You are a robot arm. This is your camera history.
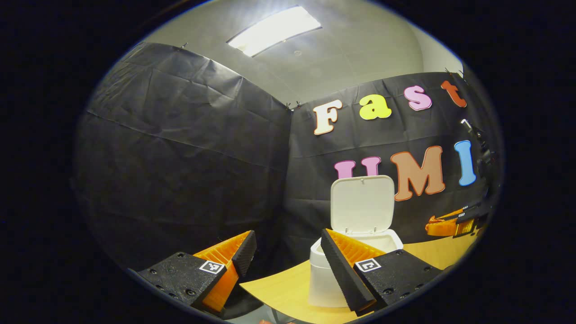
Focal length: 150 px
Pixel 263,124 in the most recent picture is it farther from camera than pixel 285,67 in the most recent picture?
No

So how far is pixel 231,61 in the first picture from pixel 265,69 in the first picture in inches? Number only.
22.6

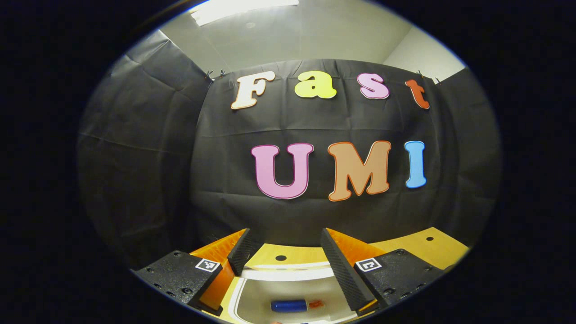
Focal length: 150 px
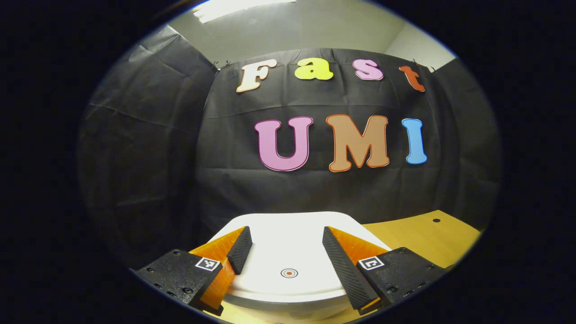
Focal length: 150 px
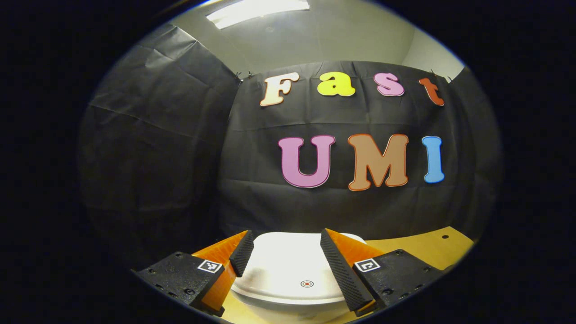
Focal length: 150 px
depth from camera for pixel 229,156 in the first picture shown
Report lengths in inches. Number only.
27.4

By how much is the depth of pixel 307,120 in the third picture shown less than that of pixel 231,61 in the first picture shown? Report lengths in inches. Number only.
28.4

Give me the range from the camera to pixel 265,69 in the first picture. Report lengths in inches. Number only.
68.3

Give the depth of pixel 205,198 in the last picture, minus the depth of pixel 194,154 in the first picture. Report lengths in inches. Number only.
6.7

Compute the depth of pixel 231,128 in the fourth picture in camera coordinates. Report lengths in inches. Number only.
34.3

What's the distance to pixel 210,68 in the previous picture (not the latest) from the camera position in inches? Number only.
27.8

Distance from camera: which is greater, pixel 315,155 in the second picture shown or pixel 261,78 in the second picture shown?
pixel 261,78 in the second picture shown

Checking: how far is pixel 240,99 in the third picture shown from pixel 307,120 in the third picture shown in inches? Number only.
17.0

